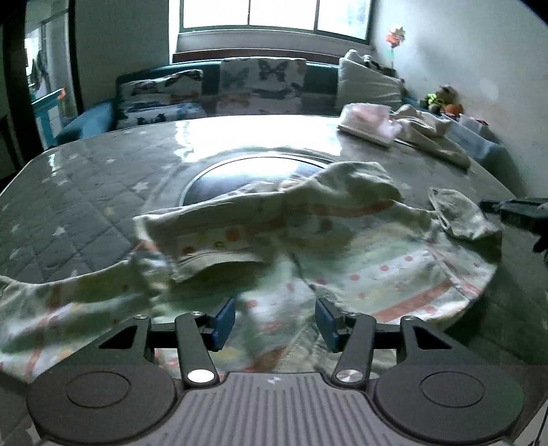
The picture puts the spotty garment at (360, 254) at a depth of 243 mm.
From the viewpoint of this photo, pixel (217, 261) is 199 mm away.
The estimated depth of pixel (103, 371) from the camera is 52 mm.
Seen from the camera, of pixel (98, 402) and pixel (269, 261) the further one is pixel (269, 261).
Comparing pixel (238, 139) and pixel (182, 172), the more distant object is pixel (238, 139).
The range from the camera to pixel (208, 105) is 1569 mm.
